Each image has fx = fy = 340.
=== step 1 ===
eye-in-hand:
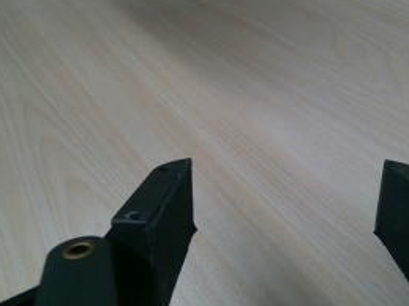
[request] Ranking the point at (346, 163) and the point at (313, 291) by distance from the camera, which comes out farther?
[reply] point at (346, 163)
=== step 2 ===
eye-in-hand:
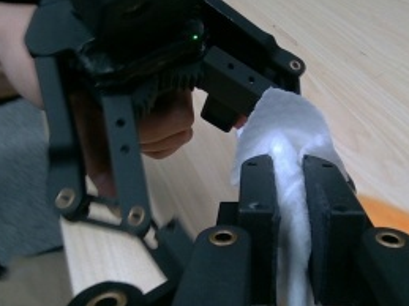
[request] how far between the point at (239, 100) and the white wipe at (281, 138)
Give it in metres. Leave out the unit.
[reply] 0.039
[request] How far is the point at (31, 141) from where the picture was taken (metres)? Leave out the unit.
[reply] 1.357
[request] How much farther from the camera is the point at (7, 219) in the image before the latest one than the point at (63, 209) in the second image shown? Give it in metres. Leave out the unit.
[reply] 0.071
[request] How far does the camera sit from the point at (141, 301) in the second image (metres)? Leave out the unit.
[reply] 0.058
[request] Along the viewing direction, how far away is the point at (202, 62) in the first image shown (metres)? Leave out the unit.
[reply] 0.229
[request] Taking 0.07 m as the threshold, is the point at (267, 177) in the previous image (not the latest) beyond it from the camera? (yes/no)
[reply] Yes
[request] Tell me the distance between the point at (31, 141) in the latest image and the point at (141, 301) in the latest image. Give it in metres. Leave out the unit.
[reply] 1.441
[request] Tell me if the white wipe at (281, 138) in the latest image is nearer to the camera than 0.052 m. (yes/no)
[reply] No
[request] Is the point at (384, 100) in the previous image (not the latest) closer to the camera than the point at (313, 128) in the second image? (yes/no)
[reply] No
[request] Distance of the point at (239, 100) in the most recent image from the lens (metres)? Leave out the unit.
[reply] 0.151
